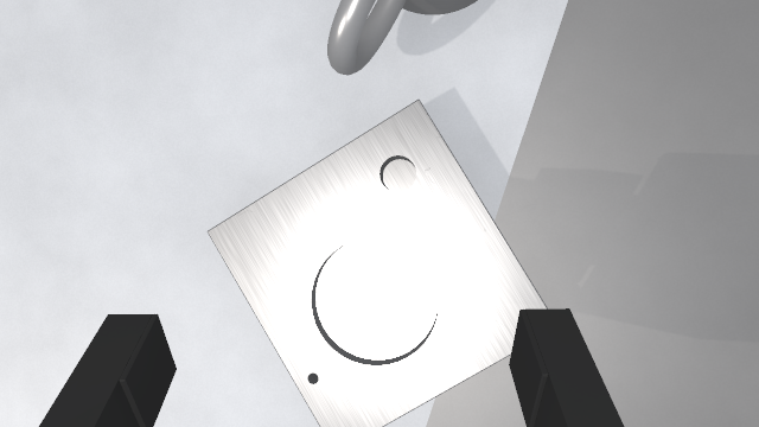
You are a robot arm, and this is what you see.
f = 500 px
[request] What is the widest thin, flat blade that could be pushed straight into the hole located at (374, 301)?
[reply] 50mm
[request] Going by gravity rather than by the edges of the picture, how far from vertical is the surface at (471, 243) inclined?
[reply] 90°
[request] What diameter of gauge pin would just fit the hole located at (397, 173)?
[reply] 14mm
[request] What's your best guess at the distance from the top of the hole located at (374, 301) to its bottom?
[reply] 7mm
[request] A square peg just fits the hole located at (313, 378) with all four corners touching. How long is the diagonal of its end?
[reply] 4mm
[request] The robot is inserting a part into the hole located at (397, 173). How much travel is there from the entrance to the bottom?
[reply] 13mm
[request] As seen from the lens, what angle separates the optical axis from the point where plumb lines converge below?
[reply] 6°
